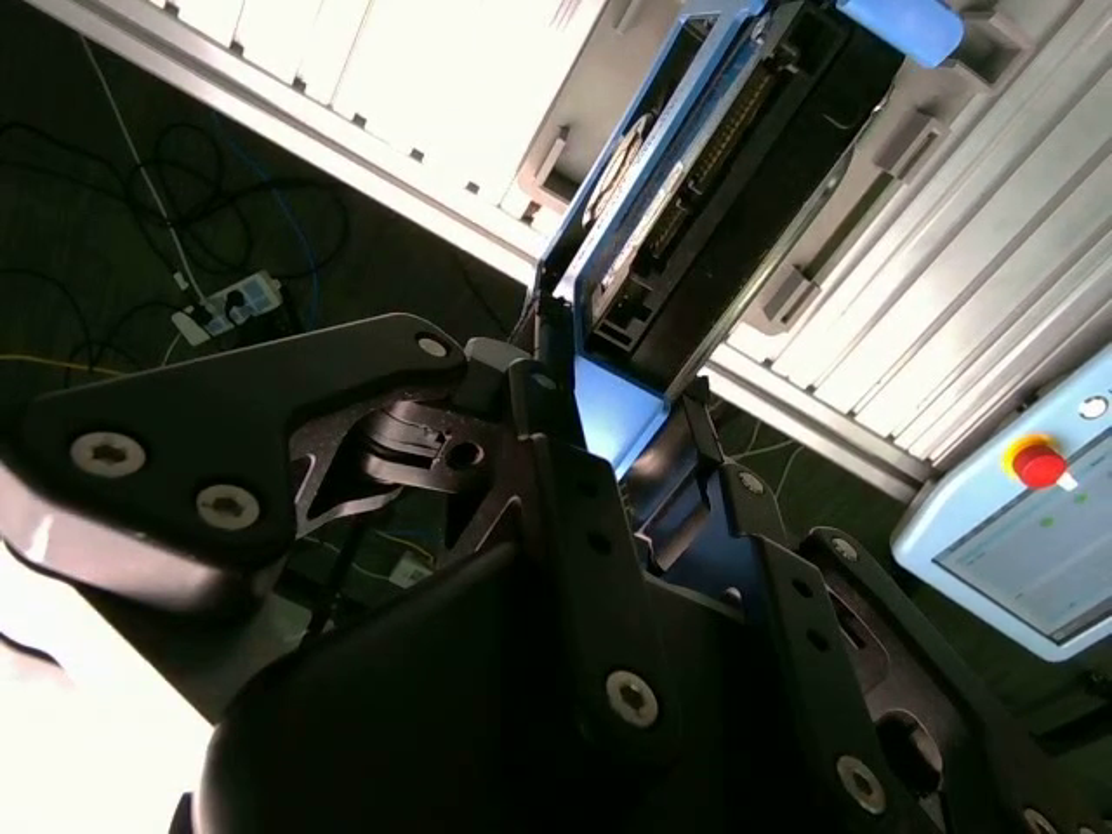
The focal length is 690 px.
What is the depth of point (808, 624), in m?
0.089
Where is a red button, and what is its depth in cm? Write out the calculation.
Position in the image: (1036, 464)
Opposite edges: (1023, 450), (1055, 482)
Span in pixels = √((1055 − 1023)² + (482 − 450)²) = 45 px
Actual span ≈ 3.0 cm
Depth = focal length × actual span / span in pixels = 690 × 3.0 / 45 = 46.0 cm
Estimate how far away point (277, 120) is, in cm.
42.0
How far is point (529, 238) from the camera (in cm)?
45.5
